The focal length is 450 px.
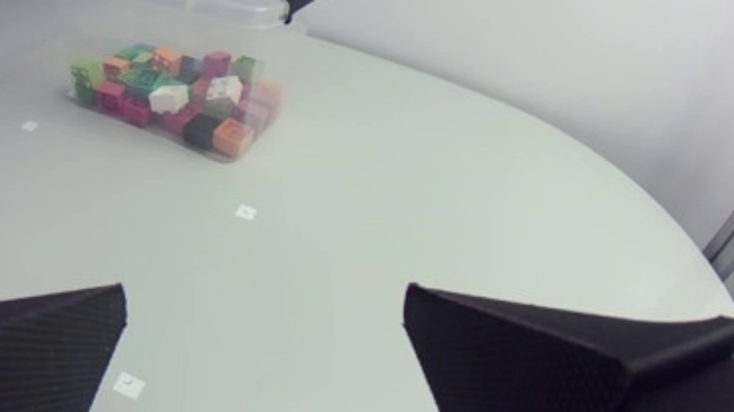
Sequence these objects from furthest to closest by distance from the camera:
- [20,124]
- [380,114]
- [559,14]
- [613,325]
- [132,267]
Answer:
[559,14] → [380,114] → [20,124] → [132,267] → [613,325]

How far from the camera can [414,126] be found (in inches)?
23.80

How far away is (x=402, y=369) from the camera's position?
13.04 inches

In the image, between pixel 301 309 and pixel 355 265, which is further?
pixel 355 265

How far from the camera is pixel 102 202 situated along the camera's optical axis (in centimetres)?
36.1

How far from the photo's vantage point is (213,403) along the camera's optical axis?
0.269 meters

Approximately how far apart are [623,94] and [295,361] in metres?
0.722

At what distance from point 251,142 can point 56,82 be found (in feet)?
0.953

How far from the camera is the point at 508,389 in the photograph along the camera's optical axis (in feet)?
0.226

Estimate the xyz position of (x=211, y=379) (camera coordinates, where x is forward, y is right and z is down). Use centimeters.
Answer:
(28.0, -10.1, 12.0)

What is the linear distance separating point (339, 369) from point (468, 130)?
424 mm

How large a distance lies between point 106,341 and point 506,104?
758mm

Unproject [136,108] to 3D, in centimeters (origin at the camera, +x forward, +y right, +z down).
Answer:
(43.0, -24.4, -10.5)

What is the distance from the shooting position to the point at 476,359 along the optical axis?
0.257ft

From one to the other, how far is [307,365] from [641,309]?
1.305 feet

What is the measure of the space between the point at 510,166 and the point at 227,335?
438 millimetres

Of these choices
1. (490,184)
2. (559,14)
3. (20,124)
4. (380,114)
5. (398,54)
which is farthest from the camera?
(398,54)

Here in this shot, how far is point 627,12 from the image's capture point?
62.1 centimetres

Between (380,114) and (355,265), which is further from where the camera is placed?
(380,114)

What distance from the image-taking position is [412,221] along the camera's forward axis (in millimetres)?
458

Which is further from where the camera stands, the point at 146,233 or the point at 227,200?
the point at 227,200

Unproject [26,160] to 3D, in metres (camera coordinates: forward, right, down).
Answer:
(0.364, -0.342, -0.044)

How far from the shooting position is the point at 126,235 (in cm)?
34.2
